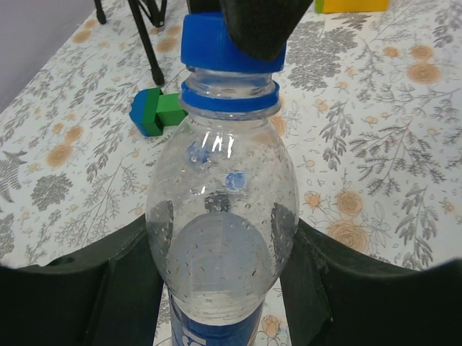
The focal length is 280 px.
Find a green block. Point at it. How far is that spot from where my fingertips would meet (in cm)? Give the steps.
Where the fingertips would meet: at (222, 209), depth ~ 14.9 cm
Green block: at (170, 113), depth ~ 38.8 cm
Ahead = object depth - fingertip depth = 38.8 - 14.9 = 23.9 cm
Right of the fingertips ~ -7.3 cm
Down from the fingertips ~ -10.3 cm
Total distance = sqrt(ahead**2 + right**2 + down**2) = sqrt(23.9**2 + (-7.3)**2 + (-10.3)**2) = 27.0 cm
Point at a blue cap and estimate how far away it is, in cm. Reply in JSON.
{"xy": [207, 46], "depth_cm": 7.2}
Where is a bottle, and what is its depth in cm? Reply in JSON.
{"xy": [221, 205], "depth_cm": 8.8}
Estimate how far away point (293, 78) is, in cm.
41.2
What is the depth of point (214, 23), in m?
0.07
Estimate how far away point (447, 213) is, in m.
0.29
